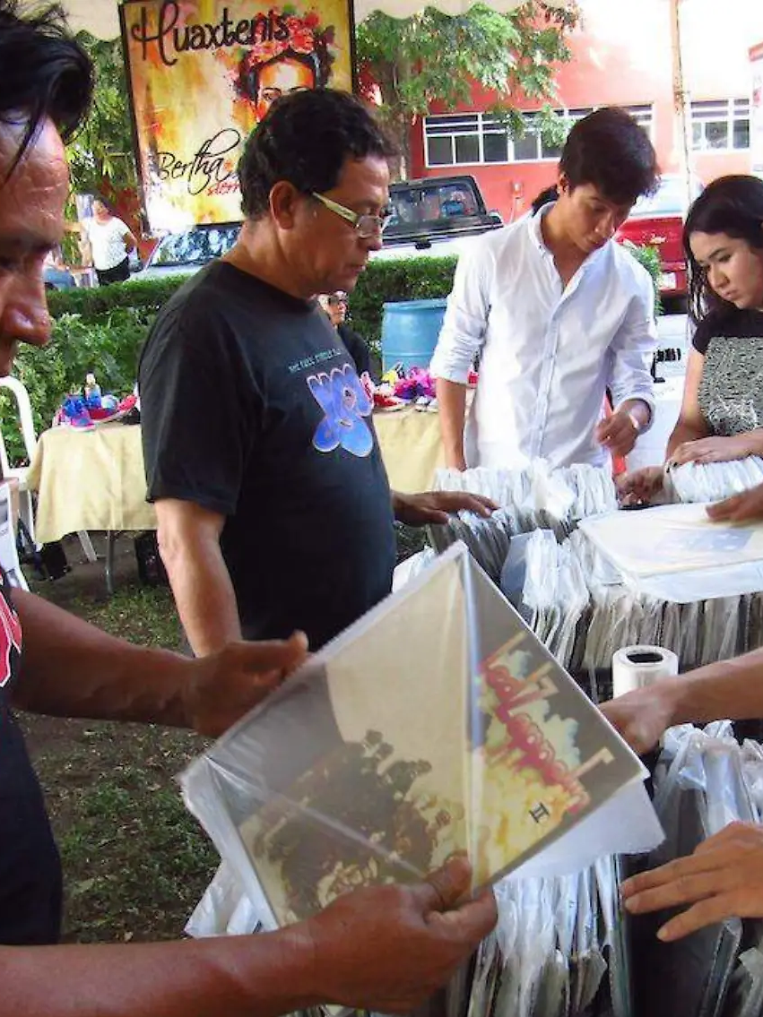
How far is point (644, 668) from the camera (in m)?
1.580
